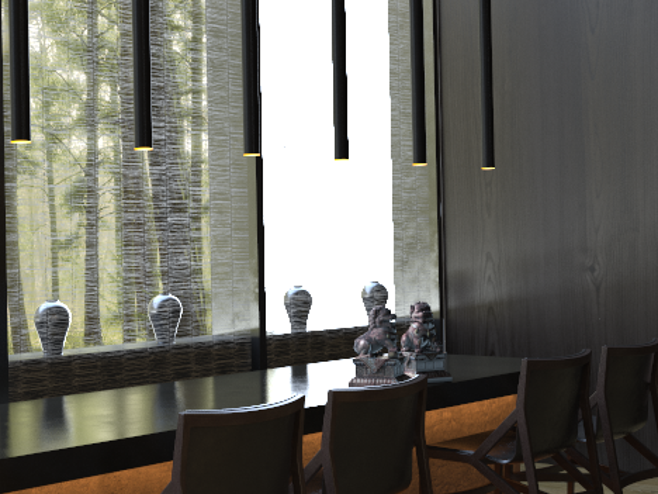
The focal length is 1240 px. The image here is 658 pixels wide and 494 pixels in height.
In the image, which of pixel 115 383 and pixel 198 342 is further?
pixel 198 342

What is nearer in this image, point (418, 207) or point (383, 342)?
point (383, 342)

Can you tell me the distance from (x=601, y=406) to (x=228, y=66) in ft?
8.32

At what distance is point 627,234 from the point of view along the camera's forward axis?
655 cm

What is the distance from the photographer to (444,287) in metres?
7.35

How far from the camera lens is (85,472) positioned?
352 cm

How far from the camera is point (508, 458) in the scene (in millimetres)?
4583

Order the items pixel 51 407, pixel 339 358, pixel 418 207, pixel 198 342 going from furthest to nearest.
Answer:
1. pixel 418 207
2. pixel 339 358
3. pixel 198 342
4. pixel 51 407

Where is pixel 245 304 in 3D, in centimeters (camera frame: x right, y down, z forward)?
(-42, 29, 623)

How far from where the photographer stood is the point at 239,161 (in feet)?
20.6

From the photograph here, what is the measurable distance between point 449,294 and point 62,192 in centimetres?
272

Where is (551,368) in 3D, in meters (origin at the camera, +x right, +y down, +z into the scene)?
(0.80, 0.43, 4.46)

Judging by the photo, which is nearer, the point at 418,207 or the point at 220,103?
the point at 220,103

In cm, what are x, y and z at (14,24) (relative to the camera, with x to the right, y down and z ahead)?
(-95, -67, 380)

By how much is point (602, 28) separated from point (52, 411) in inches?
149

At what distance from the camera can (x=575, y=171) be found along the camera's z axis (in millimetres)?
6745

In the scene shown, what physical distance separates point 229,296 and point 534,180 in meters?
1.86

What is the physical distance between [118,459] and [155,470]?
555mm

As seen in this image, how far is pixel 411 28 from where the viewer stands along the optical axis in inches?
208

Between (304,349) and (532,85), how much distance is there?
6.42 ft

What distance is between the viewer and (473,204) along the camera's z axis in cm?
721

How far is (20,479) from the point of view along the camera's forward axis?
3360mm

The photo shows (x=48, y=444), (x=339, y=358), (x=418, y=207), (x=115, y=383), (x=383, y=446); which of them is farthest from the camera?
(x=418, y=207)
